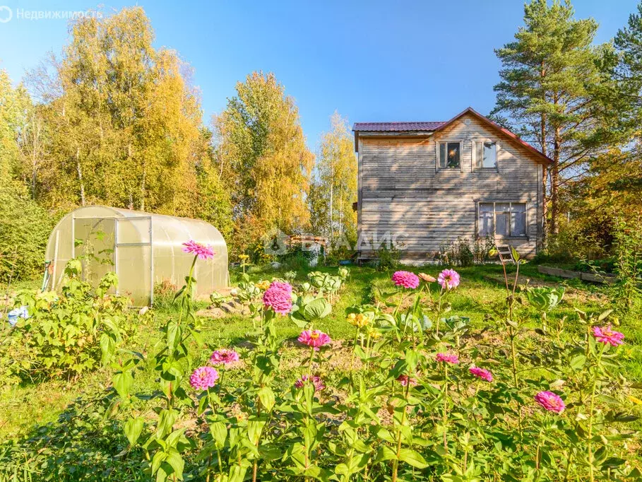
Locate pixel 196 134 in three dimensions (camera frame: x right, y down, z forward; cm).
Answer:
(-605, -520, 1590)

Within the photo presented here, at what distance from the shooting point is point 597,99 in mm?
14977

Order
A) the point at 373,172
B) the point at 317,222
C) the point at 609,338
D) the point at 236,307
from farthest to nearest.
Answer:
the point at 317,222, the point at 373,172, the point at 236,307, the point at 609,338

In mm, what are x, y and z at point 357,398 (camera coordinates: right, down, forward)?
(137, 579, 1167)

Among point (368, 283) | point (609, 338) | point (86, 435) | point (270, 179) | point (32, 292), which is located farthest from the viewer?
point (270, 179)

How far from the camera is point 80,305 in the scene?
10.9ft

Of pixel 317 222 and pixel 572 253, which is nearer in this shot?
pixel 572 253

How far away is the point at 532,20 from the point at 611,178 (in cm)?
996

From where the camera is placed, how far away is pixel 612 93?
1392cm

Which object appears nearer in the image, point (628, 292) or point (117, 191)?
point (628, 292)

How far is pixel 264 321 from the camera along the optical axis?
55.7 inches

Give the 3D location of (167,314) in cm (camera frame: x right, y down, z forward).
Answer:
(-317, 152, 677)

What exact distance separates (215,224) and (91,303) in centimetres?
1382

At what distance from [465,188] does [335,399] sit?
514 inches

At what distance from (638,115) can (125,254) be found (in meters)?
20.2

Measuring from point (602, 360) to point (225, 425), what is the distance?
5.52 feet

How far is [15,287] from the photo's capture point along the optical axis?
353 inches

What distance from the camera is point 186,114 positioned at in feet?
54.5

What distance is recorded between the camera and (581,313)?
152 cm

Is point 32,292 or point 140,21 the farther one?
point 140,21

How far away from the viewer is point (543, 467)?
4.75 ft

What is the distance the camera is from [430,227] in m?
13.6

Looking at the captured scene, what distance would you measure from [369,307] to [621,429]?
2.49 meters
